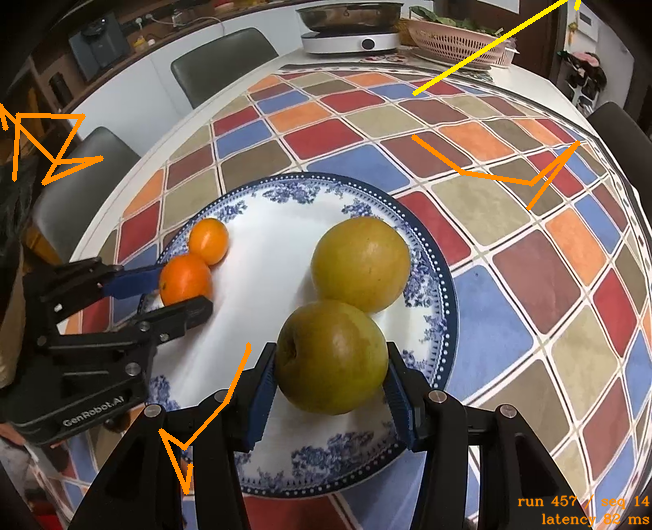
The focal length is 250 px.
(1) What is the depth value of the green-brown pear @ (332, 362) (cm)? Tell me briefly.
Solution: Approximately 8 cm.
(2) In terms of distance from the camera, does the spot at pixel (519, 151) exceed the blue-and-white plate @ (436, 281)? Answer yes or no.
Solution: yes
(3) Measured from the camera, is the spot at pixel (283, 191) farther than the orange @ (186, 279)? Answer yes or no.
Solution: yes
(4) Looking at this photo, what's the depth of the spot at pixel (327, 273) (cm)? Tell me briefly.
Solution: Looks like 11 cm.
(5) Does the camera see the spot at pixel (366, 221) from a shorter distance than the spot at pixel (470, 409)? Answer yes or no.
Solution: no
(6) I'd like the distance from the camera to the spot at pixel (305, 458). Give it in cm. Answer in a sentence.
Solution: The depth is 10 cm.
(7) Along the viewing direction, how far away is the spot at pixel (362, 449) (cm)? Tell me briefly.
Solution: Close to 10 cm.
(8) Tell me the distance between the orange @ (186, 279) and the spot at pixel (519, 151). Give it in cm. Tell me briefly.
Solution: Around 34 cm, point to point.
